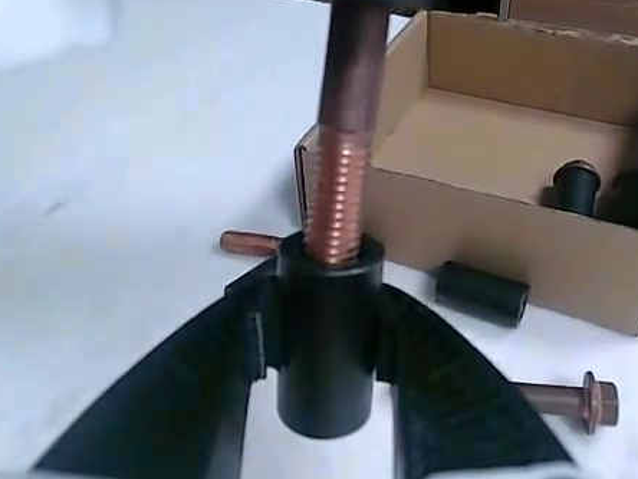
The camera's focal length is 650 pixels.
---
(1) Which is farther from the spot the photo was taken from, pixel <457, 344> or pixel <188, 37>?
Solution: Pixel <188, 37>
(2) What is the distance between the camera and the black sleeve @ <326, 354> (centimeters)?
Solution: About 12.7 cm
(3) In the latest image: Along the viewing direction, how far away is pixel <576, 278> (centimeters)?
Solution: About 24.4 cm
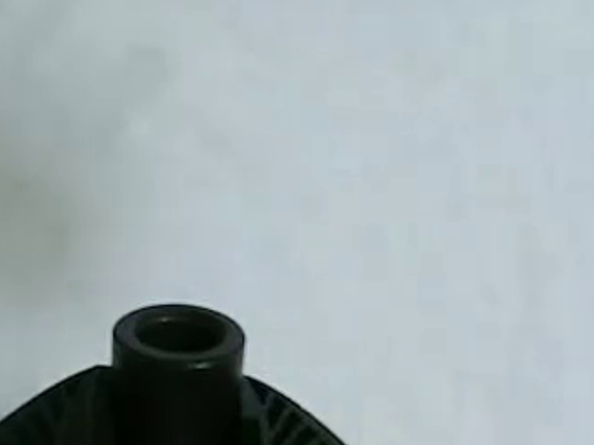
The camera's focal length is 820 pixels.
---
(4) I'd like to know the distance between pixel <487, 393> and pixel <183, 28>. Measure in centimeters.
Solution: About 10.5 cm
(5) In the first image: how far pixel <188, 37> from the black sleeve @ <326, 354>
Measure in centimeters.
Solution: About 40.9 cm
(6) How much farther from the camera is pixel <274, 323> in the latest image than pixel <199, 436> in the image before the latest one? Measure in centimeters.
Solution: 9.1 cm
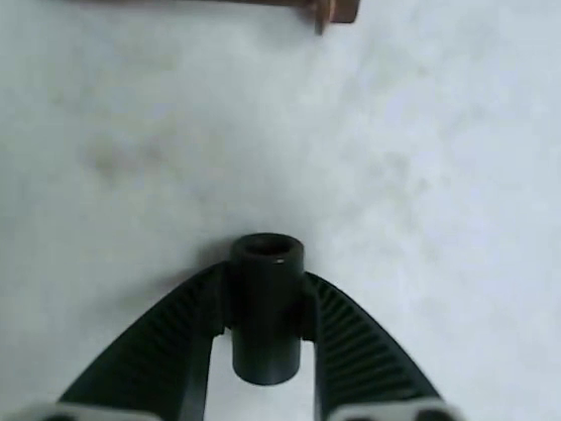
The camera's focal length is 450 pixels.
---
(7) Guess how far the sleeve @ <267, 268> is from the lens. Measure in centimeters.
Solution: About 11.6 cm
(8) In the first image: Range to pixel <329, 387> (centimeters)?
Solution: About 13.0 cm
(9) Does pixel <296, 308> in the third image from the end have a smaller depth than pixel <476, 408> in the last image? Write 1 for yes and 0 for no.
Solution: 1
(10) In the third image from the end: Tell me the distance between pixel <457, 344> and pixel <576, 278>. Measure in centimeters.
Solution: About 15.1 cm
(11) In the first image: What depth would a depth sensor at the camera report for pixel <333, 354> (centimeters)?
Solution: About 12.7 cm
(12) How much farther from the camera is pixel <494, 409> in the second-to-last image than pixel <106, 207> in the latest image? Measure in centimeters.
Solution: 6.1 cm
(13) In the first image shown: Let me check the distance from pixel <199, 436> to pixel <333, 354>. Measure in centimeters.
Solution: About 4.2 cm
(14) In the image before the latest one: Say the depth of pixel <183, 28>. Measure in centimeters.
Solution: About 17.8 cm
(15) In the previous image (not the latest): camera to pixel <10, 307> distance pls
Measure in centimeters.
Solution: About 17.2 cm
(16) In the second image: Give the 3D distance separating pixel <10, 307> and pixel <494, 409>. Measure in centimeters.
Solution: About 11.0 cm
